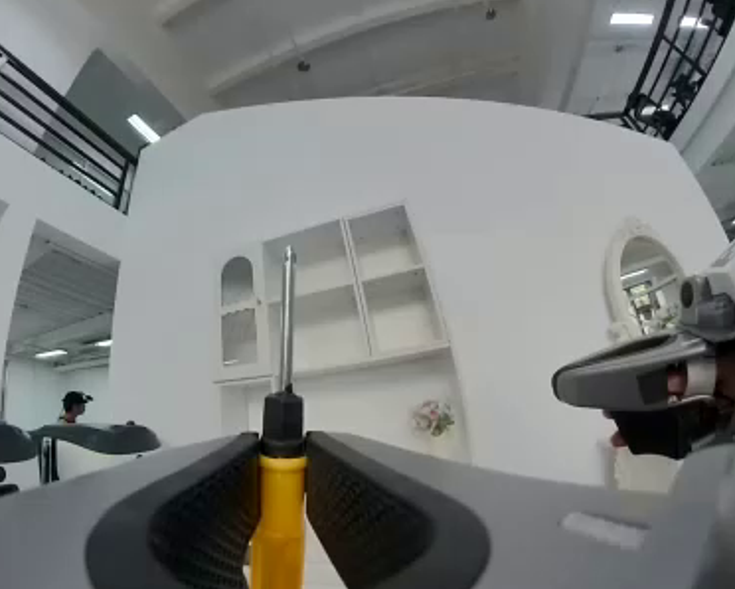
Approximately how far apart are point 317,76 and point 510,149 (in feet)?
12.012

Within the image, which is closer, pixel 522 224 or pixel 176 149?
pixel 522 224

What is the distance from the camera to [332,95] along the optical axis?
12.734 feet

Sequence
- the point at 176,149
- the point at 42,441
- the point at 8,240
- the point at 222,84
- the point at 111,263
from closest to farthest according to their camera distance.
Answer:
the point at 42,441 → the point at 8,240 → the point at 111,263 → the point at 176,149 → the point at 222,84

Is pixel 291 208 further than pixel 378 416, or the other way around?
pixel 291 208

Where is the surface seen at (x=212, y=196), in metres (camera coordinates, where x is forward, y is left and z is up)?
(1.744, 1.004, 0.673)

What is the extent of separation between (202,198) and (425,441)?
76.02 inches

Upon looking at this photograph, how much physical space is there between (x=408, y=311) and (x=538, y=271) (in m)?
0.577

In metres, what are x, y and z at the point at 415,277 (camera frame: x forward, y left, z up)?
(1.259, -0.199, 0.068)

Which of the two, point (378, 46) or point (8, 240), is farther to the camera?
point (378, 46)

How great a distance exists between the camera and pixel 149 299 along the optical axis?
1.604 m

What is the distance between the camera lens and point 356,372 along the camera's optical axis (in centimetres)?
132.2

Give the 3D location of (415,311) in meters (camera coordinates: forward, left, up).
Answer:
(1.347, -0.213, -0.073)

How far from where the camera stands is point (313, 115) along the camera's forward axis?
181.4 centimetres

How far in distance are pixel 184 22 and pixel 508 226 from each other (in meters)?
4.732

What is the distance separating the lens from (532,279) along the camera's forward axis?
124.7 cm

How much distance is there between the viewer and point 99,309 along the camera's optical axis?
109.87 inches

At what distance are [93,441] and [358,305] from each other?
1243 millimetres

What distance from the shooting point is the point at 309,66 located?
12.379 feet

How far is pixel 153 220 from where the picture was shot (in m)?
1.812

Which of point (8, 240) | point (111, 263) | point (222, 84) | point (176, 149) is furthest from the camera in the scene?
point (222, 84)

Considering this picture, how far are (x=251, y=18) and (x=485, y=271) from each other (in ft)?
14.906

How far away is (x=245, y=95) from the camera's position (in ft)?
12.741
